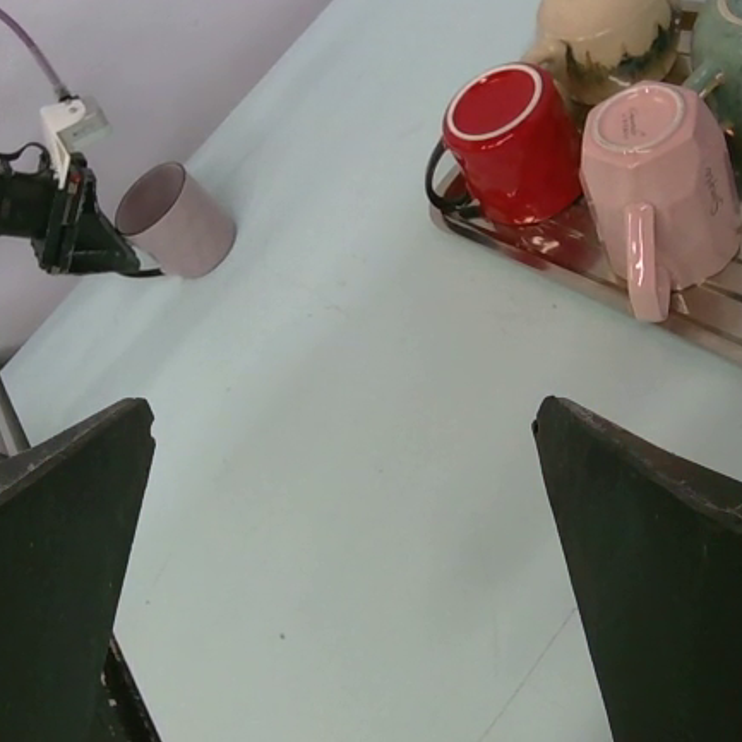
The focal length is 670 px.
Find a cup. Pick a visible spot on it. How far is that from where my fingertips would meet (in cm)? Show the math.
Where the fingertips would meet: at (343, 413), depth ≈ 14.9 cm
Cup: at (655, 156), depth ≈ 34.7 cm
Forward = object depth - fingertip depth = 34.7 - 14.9 = 19.8 cm
Right of the fingertips ≈ 16.1 cm
Down from the fingertips ≈ -11.1 cm
Distance = sqrt(forward^2 + right^2 + down^2) = sqrt(19.8^2 + 16.1^2 + (-11.1)^2) = 27.8 cm
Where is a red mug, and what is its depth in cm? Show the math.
Pixel: (509, 134)
Edges: (502, 65), (502, 223)
Span in the image = 223 - 65 = 158 px
Physical span ≈ 11.2 cm
Depth = focal length * physical span / span in the image = 670 * 11.2 / 158 = 47.5 cm
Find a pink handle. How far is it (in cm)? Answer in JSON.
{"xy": [646, 280], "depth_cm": 37.3}
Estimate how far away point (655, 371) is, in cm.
40.3
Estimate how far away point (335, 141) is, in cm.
69.1
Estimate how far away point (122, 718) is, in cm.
47.5
